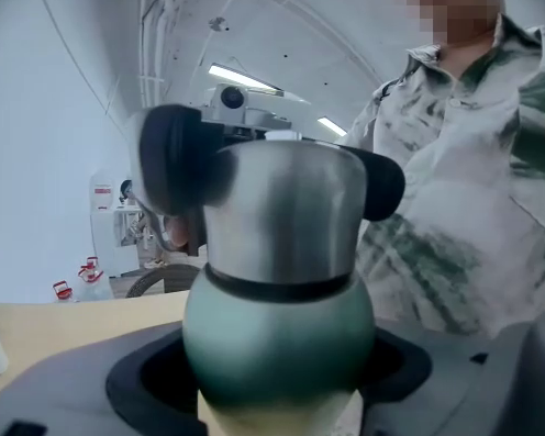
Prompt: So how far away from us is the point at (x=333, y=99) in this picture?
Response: Approx. 142.1 inches.

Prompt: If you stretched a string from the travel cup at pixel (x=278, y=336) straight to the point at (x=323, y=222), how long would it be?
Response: Approx. 1.8 inches.

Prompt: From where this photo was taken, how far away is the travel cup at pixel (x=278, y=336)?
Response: Approx. 2.0 inches.

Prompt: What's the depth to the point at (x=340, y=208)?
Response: Approx. 2.5 inches.

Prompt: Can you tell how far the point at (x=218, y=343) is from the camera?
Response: Approx. 2.2 inches.

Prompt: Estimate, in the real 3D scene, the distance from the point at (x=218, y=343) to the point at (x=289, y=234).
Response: Approx. 2.1 inches.

